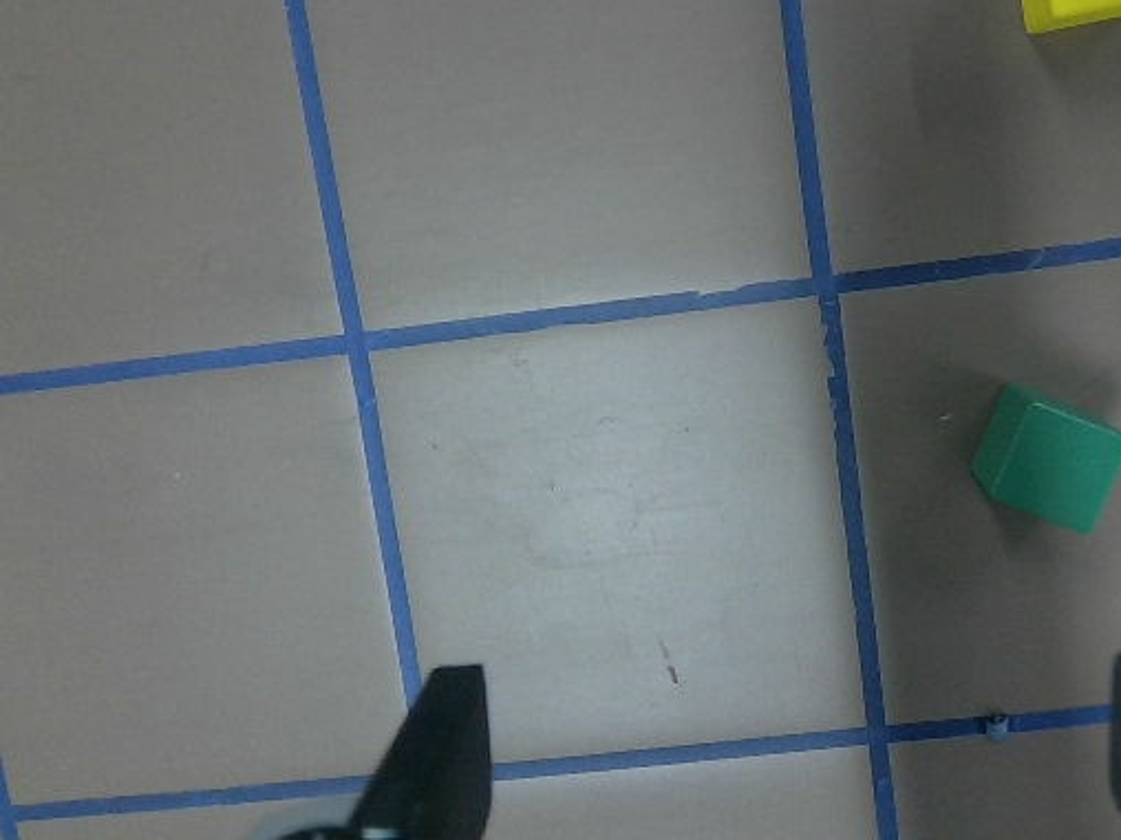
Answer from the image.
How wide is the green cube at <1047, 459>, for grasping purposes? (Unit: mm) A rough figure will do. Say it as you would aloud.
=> Fifty-nine millimetres
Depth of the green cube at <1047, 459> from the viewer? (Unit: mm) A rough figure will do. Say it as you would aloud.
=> Four hundred sixty-two millimetres
